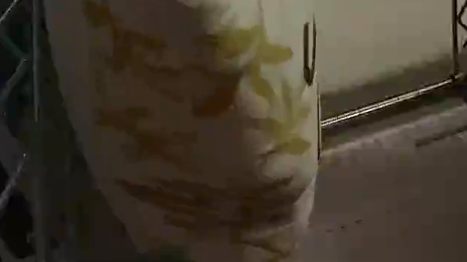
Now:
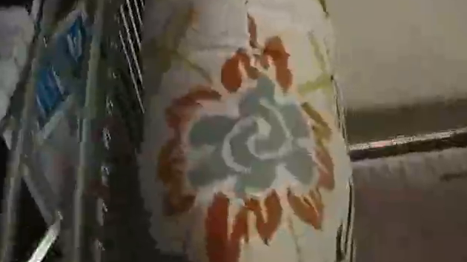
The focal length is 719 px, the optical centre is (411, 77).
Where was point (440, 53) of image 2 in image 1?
[394, 27]
